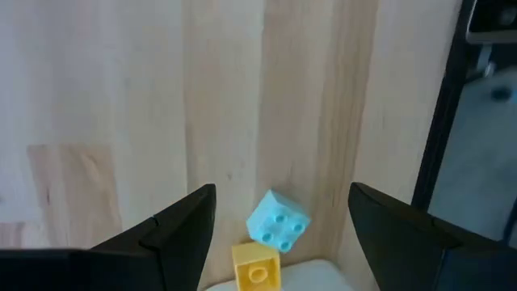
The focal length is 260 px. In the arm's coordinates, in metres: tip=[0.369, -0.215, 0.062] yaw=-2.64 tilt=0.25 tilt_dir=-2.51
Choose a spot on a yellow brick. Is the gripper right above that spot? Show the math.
Yellow brick: pixel (258, 265)
Going straight down, the gripper lands at: (249, 143)
Error right in the picture ≈ 0.000 m
Error up in the picture ≈ -0.085 m
Picture right, in the arm's axes = (cos(yaw), sin(yaw)) = (cos(-2.64), sin(-2.64)) = (-0.877, -0.481)
Picture up, in the arm's axes = (-sin(yaw), cos(yaw)) = (0.481, -0.877)
Move = error right × picture right + error up × picture up = 0.000 × (-0.877, -0.481) + (-0.085) × (0.481, -0.877) = (-0.041, 0.075) m
New position = tip + move = (0.369, -0.215) + (-0.041, 0.075) = (0.328, -0.140) m
Length of the move = √((-0.041)² + 0.075²) = 0.085 m
Lined up (within 0.02 m)? 0.085 ≥ 0.02, so no
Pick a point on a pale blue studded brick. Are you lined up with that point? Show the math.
Pale blue studded brick: pixel (275, 220)
Going straight down, the gripper lands at: (249, 143)
Error right in the picture ≈ 0.013 m
Error up in the picture ≈ -0.049 m
Picture right, in the arm's axes = (cos(yaw), sin(yaw)) = (cos(-2.64), sin(-2.64)) = (-0.877, -0.481)
Picture up, in the arm's axes = (-sin(yaw), cos(yaw)) = (0.481, -0.877)
Move = error right × picture right + error up × picture up = 0.013 × (-0.877, -0.481) + (-0.049) × (0.481, -0.877) = (-0.035, 0.037) m
New position = tip + move = (0.369, -0.215) + (-0.035, 0.037) = (0.334, -0.178) m
Length of the move = √((-0.035)² + 0.037²) = 0.051 m
Lined up (within 0.02 m)? 0.051 ≥ 0.02, so no
